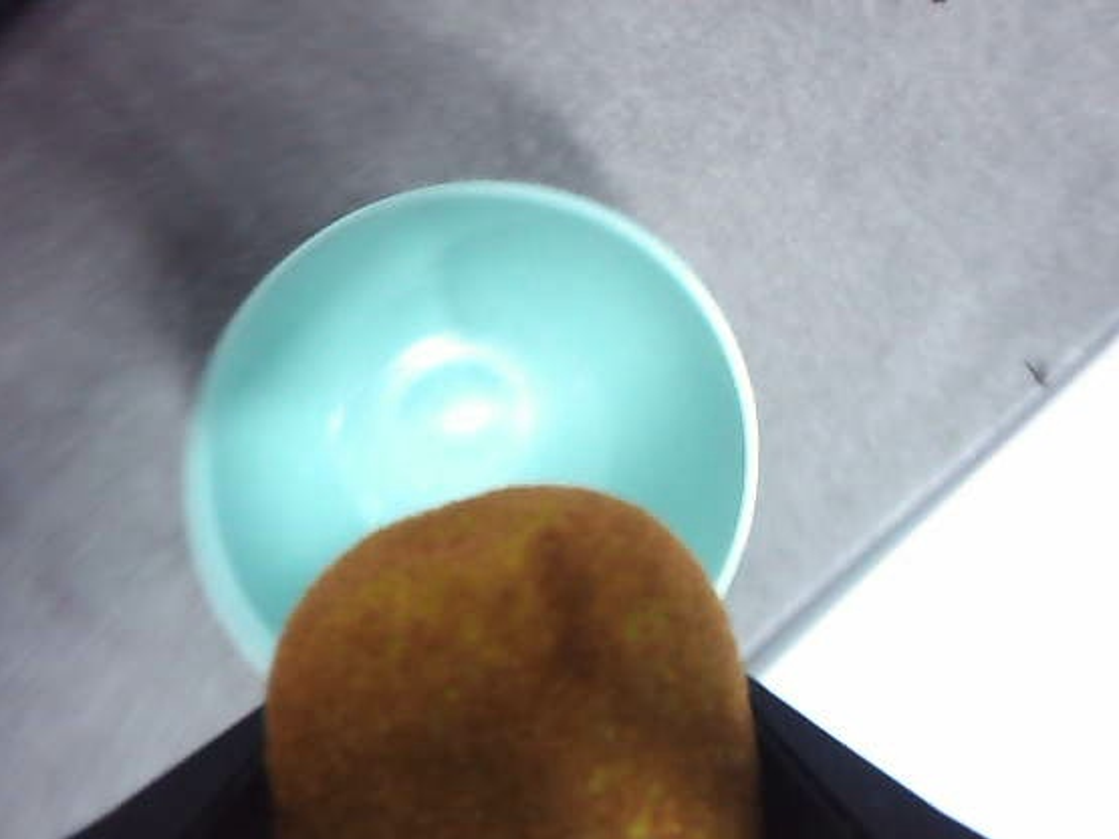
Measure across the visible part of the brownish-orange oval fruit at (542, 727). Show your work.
Actual size: about 5.1 cm
Opposite edges: (269, 727), (751, 727)
Apparent size = 751 - 269 = 482 px
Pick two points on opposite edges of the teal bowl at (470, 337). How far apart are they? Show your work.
Actual size: about 12.2 cm
Opposite edges: (188, 455), (742, 362)
Apparent size = sqrt((742 - 188)^2 + (455 - 362)^2) = 562 px
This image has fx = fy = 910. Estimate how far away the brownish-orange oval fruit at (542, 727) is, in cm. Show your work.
Depth = focal length * actual size / apparent size = 910 * 5.1 / 482 = 9.6 cm
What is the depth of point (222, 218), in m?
0.233
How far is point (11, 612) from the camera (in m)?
0.243
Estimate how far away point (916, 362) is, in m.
0.268
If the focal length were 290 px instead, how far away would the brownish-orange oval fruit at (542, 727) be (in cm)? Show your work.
Depth = focal length * actual size / apparent size = 290 * 5.1 / 482 = 3.1 cm
